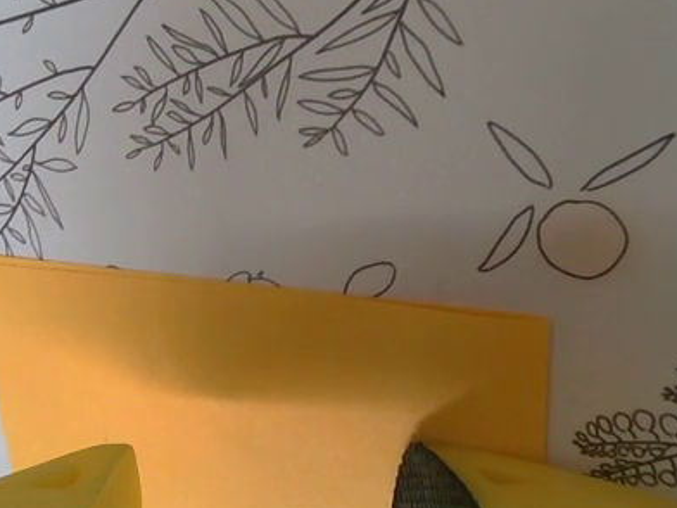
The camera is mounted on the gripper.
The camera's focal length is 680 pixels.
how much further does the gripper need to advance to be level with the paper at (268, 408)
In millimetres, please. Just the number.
7
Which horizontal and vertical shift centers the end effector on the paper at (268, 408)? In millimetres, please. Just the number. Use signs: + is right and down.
(-2, -5)
